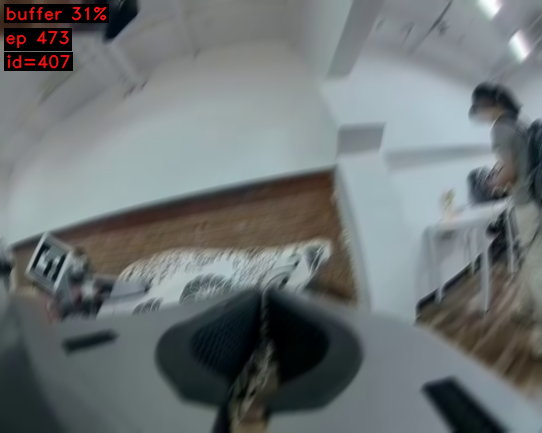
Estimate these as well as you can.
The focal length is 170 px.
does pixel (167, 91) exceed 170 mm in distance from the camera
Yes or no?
Yes
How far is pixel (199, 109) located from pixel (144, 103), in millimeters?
214 mm
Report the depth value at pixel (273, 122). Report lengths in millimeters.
329 mm
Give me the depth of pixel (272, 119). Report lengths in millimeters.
329 mm
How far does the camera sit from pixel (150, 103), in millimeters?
356 mm
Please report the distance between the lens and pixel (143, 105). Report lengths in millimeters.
358 mm
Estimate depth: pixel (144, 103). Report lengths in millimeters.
358 mm
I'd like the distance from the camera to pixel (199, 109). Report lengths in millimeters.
343 mm
